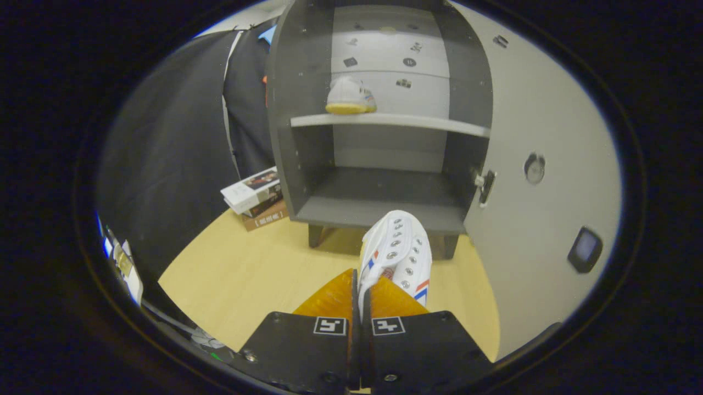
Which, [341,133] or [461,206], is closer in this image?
[461,206]

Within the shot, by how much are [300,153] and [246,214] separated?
0.300m

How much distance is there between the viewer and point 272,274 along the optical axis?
0.328 metres

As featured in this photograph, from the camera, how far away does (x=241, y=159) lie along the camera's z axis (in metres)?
0.801

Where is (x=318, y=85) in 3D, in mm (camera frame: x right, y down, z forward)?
(-93, -320, 333)

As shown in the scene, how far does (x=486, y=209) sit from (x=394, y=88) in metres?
0.432

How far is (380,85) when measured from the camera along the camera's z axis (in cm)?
39.9

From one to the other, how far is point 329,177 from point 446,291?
0.446 meters

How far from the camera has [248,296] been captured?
0.260 meters

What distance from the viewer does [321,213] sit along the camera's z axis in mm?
369

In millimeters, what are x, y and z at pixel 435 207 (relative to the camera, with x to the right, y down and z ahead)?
(177, 20, 371)

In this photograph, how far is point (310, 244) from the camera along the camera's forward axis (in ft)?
1.353

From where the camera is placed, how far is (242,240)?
1.417 ft

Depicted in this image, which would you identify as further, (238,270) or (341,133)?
(341,133)

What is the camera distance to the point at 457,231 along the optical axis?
0.302 meters

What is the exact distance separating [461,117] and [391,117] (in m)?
0.251

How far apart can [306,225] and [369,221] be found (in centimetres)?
23.4

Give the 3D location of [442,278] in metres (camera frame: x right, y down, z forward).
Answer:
(0.177, 0.188, 0.299)

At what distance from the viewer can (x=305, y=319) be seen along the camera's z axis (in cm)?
6.4

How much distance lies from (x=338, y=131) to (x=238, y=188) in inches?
15.01

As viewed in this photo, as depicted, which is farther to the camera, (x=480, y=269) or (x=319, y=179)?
(x=319, y=179)
